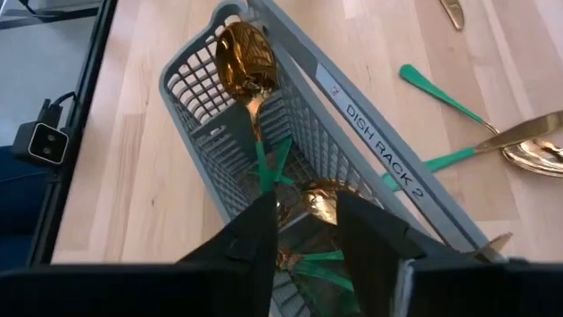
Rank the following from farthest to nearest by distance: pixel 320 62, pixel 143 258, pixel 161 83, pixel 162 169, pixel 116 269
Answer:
1. pixel 162 169
2. pixel 143 258
3. pixel 161 83
4. pixel 320 62
5. pixel 116 269

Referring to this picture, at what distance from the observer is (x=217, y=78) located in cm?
29.2

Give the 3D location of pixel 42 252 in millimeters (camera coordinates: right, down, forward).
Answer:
(-286, 112, 343)

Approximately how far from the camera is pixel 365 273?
81 millimetres

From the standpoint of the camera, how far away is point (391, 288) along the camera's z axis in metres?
0.066

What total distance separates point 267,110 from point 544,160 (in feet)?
0.953

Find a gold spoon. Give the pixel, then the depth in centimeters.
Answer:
(244,53), 18.0 centimeters

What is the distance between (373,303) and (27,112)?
2.083 meters

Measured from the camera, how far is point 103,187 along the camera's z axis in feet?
1.205

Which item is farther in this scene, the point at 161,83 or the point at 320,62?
the point at 161,83

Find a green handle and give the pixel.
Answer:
(442, 92)

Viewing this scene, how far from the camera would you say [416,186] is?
11.7 cm

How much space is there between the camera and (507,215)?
0.289 meters

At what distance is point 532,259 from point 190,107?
15.00 inches

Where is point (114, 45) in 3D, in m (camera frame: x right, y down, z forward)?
(-0.262, -0.178, 0.450)

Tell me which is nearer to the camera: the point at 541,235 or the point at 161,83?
the point at 161,83

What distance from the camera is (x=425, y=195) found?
0.376 ft

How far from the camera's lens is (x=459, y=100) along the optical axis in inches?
13.28
